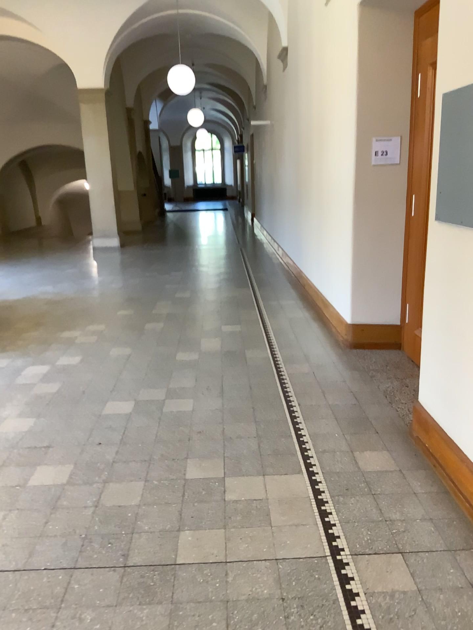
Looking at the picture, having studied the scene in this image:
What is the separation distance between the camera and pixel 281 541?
2.21 metres

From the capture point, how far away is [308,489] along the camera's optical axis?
2559 mm

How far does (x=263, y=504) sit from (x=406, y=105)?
3.22 meters

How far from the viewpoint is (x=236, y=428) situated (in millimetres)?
3207

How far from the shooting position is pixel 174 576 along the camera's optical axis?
2.03 meters

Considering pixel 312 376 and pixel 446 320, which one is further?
pixel 312 376

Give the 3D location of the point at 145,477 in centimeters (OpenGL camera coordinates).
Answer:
(-46, -87, -271)

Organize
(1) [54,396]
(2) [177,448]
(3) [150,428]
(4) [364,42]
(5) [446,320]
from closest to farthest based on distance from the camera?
(5) [446,320] < (2) [177,448] < (3) [150,428] < (1) [54,396] < (4) [364,42]

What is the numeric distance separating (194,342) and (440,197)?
9.12 feet

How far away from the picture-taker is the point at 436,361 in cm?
273

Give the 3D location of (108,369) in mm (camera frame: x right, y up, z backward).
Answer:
(-1023, -492, -4230)

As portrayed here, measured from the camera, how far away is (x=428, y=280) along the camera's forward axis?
9.02 feet

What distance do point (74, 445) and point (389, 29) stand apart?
372cm

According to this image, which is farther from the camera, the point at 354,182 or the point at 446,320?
the point at 354,182

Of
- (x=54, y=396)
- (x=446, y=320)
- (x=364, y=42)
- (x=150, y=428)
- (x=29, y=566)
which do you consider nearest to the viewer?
(x=29, y=566)

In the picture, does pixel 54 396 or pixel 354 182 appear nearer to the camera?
pixel 54 396

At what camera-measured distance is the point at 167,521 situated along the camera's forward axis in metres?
2.36

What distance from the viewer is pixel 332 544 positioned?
2.18 meters

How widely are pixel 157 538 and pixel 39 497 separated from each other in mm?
710

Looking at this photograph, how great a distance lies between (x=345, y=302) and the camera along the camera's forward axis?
15.1 ft

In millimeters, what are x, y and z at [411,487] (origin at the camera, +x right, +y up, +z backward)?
(854, -871, -2551)

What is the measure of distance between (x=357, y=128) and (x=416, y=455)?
2.58m

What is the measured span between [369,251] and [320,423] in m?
1.74
